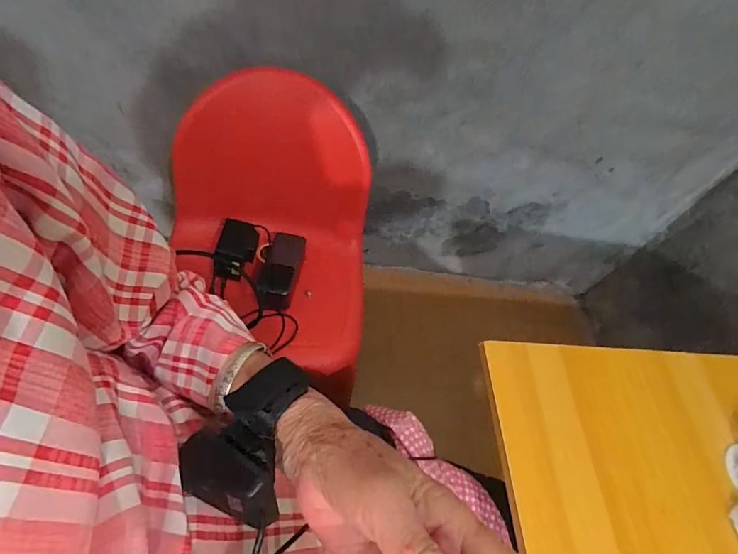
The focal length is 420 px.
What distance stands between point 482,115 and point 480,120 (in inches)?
0.41

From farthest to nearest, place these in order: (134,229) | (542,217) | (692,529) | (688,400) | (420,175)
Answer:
1. (542,217)
2. (420,175)
3. (688,400)
4. (692,529)
5. (134,229)

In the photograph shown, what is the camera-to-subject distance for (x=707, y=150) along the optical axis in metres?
0.819

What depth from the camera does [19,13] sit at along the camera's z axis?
1.984 feet

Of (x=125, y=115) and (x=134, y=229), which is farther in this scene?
(x=125, y=115)

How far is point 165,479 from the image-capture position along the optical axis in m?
0.243

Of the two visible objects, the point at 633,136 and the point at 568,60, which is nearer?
the point at 568,60

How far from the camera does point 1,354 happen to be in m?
0.146

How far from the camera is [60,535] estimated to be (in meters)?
0.152

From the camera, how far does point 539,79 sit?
72.1 cm

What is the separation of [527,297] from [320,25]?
0.890 metres

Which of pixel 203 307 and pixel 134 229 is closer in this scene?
pixel 134 229

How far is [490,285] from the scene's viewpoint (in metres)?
1.204

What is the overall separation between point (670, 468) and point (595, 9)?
2.081ft

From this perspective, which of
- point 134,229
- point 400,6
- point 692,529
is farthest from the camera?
point 400,6

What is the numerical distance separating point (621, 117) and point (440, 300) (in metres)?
0.594

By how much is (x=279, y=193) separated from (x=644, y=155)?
717 millimetres

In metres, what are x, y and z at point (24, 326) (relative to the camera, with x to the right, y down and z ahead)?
(-0.125, 0.018, 0.154)

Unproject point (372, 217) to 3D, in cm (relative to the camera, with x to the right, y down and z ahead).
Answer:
(0.9, -14.2, 101.7)

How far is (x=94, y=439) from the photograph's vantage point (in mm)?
171

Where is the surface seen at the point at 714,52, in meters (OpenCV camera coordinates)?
(0.555, -0.359, 0.680)

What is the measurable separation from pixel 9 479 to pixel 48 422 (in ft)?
0.064

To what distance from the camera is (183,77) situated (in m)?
0.721
